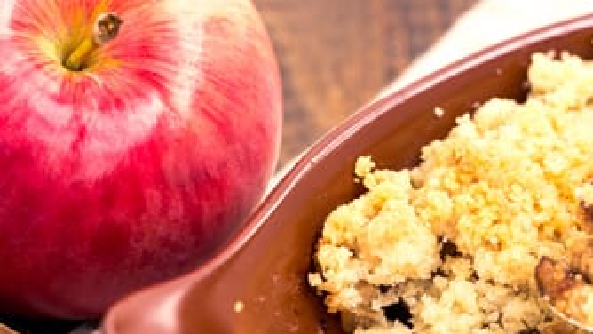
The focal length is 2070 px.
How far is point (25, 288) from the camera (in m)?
0.420
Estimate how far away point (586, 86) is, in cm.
41.8
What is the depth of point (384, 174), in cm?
40.2
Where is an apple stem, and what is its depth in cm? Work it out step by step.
Location: (93, 41)
Edges: (68, 68), (118, 16)
Size in pixels = sqrt((118 - 68)^2 + (68 - 16)^2) = 72 px
Real size: about 1.4 cm
Distance = focal length * real size / size in pixels = 2070 * 1.4 / 72 = 40.2 cm
